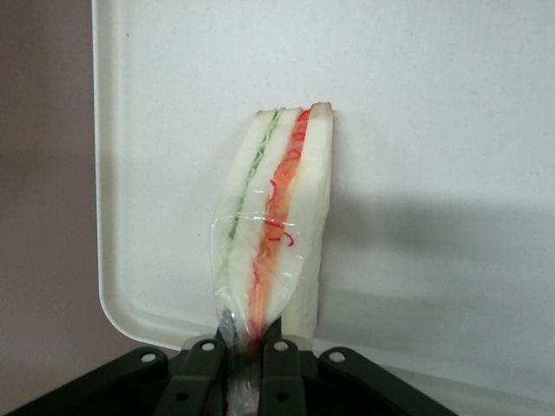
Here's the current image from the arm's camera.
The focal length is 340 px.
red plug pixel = Not visible
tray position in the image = x=434, y=130
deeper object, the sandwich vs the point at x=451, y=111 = point at x=451, y=111
